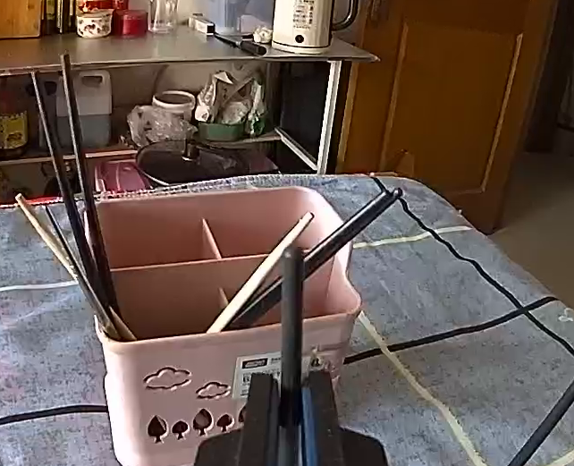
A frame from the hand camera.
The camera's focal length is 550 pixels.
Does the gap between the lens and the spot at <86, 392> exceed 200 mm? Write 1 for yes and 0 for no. 1
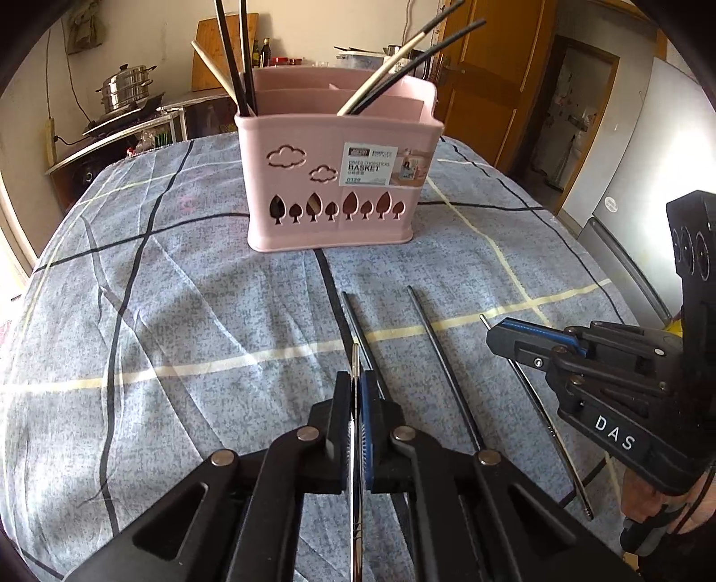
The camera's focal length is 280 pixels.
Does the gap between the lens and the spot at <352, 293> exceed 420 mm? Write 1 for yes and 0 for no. 0
